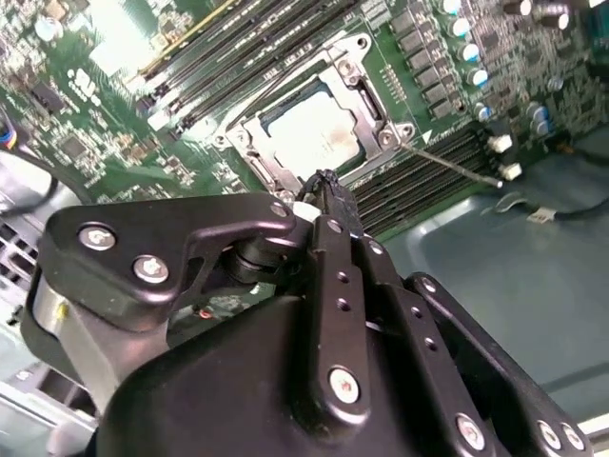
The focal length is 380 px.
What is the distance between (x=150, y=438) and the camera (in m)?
0.051

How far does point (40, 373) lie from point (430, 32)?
298mm

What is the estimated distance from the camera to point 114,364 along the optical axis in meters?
0.066

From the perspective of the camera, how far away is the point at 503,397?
9.1 cm

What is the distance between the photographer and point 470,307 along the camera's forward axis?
19.2 centimetres

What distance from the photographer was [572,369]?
0.477 feet

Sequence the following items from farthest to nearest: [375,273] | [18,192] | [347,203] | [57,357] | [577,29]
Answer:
1. [18,192]
2. [577,29]
3. [347,203]
4. [375,273]
5. [57,357]

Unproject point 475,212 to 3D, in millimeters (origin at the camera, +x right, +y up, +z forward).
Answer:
(111, 8, 242)

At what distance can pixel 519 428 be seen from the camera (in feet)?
0.270

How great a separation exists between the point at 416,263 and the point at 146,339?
19.2 centimetres

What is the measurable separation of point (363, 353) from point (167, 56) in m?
0.186

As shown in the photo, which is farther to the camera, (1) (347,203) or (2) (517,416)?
(1) (347,203)

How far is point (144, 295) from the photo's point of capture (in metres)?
0.068

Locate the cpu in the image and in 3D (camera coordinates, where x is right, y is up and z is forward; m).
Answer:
(314, 129), at (0.006, 0.054, 0.213)

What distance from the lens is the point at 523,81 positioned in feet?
0.691

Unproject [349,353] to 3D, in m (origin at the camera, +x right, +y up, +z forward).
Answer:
(0.009, -0.024, 0.072)

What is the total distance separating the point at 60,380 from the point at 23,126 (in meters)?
0.157

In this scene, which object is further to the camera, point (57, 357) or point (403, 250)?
point (403, 250)
